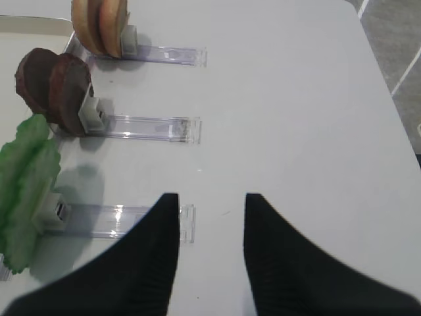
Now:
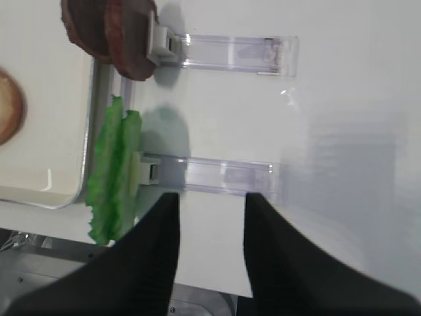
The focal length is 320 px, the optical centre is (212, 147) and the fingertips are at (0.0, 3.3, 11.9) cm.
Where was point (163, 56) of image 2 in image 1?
[92, 125]
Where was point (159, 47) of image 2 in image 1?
[90, 108]
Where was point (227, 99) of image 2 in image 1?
[144, 159]
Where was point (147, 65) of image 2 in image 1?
[77, 121]
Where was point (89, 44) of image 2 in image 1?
[31, 94]
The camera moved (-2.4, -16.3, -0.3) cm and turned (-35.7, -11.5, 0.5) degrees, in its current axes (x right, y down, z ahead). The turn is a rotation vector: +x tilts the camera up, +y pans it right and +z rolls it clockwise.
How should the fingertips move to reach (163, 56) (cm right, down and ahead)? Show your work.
Match in image 1: (92, 125)
Lens distortion: small
Corrected for the turn = (92, 125) rotated by (35.7, 11.5, -0.5) degrees = (139, -108)
Shift in y = -108 - 56 = -164 px
Pixels from centre = -108 - 147 = -255 px
Depth = (focal length * move down - pixels from centre * move ahead) / shift = (320 * (-16.3) - (-255) * (-0.3)) / (-164) = (-5216 - 76.5) / (-164) = -5292.5 / (-164) = 32.3 cm
Right of the camera = (x - centre x) * depth / focal length = (163 - 212) * 32.3 / 320 = -4.9 cm
Down from the camera = (y - centre y) * depth / focal length = (56 - 147) * 32.3 / 320 = -9.2 cm
From the fingertips = (right, down, depth) - fingertips = (-4.9, -9.2, 32.3) - (0.0, 3.3, 11.9) = (-4.9, -12.5, 20.4) cm
Would the fingertips close on that exact spot? no
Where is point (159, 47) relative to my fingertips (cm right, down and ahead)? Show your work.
Match in image 1: (90, 108)
Lens distortion: small
Corrected for the turn = (90, 108) rotated by (35.7, 11.5, -0.5) degrees = (132, -135)
Shift in y = -135 - 47 = -182 px
Pixels from centre = -135 - 147 = -282 px
Depth = (focal length * move down - pixels from centre * move ahead) / shift = (320 * (-16.3) - (-282) * (-0.3)) / (-182) = (-5216 - 84.6) / (-182) = -5300.6 / (-182) = 29.1 cm
Right of the camera = (x - centre x) * depth / focal length = (159 - 212) * 29.1 / 320 = -4.8 cm
Down from the camera = (y - centre y) * depth / focal length = (47 - 147) * 29.1 / 320 = -9.1 cm
From the fingertips = (right, down, depth) - fingertips = (-4.8, -9.1, 29.1) - (0.0, 3.3, 11.9) = (-4.8, -12.4, 17.2) cm
Would the fingertips close on that exact spot? no
